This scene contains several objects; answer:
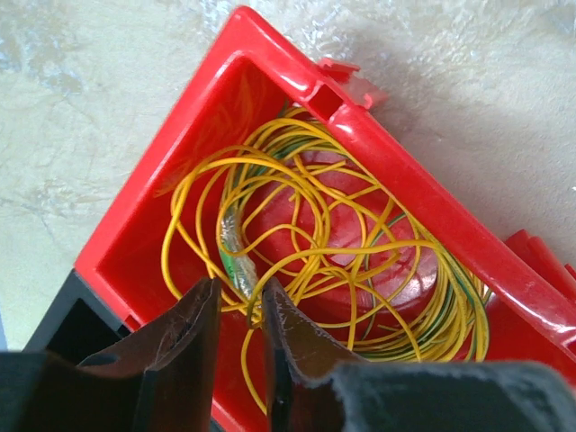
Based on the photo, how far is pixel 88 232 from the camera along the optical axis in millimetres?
254

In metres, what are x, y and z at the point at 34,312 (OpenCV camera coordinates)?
(-0.212, 0.081, 0.306)

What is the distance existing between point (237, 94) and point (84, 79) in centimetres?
14.9

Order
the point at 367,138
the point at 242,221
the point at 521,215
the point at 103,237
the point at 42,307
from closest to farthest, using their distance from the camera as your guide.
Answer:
the point at 367,138 < the point at 103,237 < the point at 521,215 < the point at 242,221 < the point at 42,307

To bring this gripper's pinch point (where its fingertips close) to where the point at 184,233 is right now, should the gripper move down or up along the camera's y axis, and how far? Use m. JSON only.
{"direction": "up", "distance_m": 0.019}

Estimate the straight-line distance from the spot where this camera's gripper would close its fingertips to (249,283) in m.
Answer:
0.04

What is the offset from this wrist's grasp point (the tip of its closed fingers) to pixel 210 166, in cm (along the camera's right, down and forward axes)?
(-1.2, -4.5, 0.0)

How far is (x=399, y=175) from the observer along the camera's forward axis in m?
0.10

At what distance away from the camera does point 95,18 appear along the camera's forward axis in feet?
0.66

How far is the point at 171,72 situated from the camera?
0.20m

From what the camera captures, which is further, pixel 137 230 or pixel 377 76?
pixel 377 76

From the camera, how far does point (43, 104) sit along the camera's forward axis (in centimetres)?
23.3

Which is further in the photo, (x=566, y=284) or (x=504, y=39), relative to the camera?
(x=504, y=39)

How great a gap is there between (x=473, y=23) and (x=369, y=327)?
13.8 centimetres

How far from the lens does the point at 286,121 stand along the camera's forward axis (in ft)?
0.49

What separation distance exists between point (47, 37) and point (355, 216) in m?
0.20

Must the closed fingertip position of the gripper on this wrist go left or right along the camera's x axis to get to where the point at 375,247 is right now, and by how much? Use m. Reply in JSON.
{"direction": "right", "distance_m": 0.056}

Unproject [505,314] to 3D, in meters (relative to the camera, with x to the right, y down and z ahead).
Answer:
(0.093, 0.042, 0.172)

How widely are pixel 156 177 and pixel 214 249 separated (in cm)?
7.1

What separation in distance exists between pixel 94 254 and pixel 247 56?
0.311 ft

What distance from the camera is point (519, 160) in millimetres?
160

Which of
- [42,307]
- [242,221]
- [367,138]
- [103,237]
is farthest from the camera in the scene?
[42,307]

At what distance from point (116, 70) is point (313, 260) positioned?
0.15m

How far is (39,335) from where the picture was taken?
0.18m

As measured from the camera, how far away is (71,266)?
0.27 m

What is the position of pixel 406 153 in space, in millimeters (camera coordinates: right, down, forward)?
(29, -16, 99)

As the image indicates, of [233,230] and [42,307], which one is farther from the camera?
[42,307]
